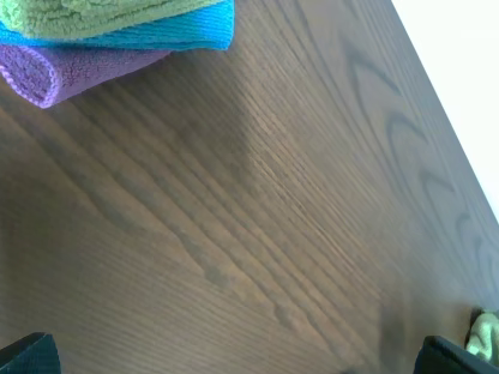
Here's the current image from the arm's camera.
[request] What's the along-axis gap between the gripper tips and the purple cloth at <47, 73>?
[reply] Approx. 114 mm
[request] In the photo, does the purple cloth at <47, 73> appear to the left of the hand? Return a boolean.
[reply] True
